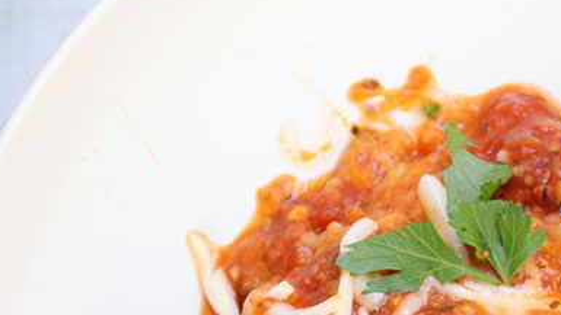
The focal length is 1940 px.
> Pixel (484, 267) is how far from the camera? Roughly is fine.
The depth is 15 in.
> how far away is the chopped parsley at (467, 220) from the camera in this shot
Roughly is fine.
15 in or so.
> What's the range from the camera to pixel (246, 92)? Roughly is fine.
16 in or so.
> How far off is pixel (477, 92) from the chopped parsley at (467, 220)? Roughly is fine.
About 2 in, straight-line.
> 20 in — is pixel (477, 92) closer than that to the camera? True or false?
True
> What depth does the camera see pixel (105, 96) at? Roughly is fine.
It's roughly 16 in from the lens.
